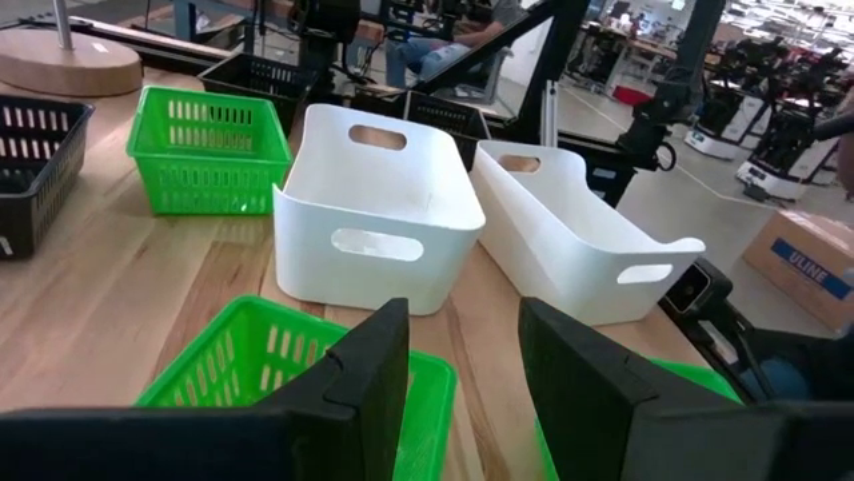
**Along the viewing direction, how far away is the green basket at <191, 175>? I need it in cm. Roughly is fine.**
About 32 centimetres

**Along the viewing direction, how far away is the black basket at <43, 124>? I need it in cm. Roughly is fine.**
About 33 centimetres

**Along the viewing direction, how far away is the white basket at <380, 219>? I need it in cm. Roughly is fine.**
About 26 centimetres

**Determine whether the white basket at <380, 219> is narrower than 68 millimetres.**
No

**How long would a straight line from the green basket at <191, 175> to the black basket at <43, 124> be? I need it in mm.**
About 132 millimetres

